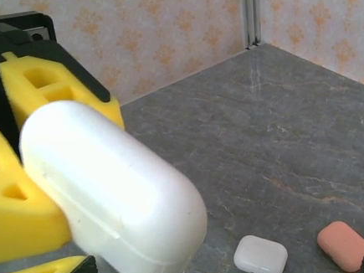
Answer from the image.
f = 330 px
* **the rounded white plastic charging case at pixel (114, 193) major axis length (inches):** 2.3
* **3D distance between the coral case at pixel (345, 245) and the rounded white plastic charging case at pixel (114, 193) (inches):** 13.9
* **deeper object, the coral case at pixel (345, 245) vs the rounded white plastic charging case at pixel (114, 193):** coral case
